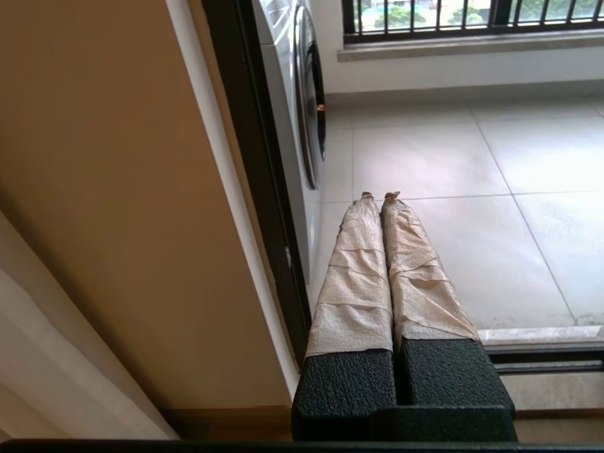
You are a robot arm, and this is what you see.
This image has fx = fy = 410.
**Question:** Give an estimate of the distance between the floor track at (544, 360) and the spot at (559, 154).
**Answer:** About 108.4 centimeters.

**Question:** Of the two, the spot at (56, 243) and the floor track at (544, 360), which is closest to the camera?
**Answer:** The spot at (56, 243).

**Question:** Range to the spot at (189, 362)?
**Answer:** About 80.4 centimeters.

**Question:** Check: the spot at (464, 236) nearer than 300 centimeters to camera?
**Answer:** Yes.

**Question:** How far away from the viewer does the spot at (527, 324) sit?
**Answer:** About 106.8 centimeters.

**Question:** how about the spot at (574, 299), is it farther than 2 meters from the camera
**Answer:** No.

